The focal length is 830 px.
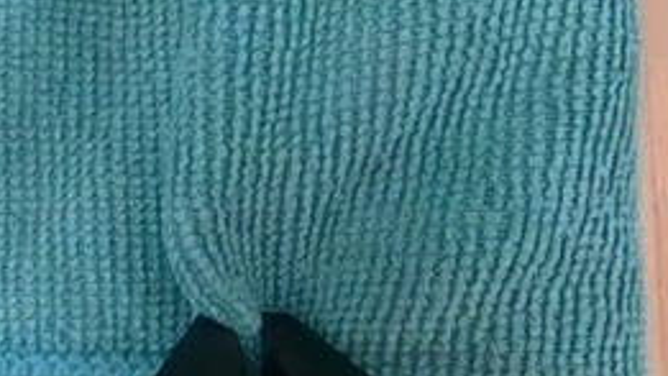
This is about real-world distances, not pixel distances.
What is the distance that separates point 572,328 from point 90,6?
2.91 inches

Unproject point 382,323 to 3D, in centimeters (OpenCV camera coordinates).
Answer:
(0.5, 1.7, 10.5)

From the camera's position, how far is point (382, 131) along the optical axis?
0.349 ft

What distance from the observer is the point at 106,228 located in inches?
4.11

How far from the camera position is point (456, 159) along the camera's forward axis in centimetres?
10.8

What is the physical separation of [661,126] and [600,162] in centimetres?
2.1

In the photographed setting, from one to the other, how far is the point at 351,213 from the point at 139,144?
0.095 ft

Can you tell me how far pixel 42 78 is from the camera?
0.10 meters

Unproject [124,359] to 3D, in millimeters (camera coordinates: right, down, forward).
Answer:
(-27, 22, 103)

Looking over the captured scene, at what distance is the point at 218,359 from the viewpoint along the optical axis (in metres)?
0.09

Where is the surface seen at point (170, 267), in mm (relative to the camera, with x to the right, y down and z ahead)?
(-21, 10, 105)

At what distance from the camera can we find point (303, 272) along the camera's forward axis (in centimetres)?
10.4

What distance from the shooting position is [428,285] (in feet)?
0.35

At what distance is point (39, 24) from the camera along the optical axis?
10.5 cm

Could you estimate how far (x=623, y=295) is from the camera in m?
0.11

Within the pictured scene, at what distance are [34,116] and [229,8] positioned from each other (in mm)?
29

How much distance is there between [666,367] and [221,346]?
67 mm

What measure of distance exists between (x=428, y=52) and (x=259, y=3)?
0.072ft
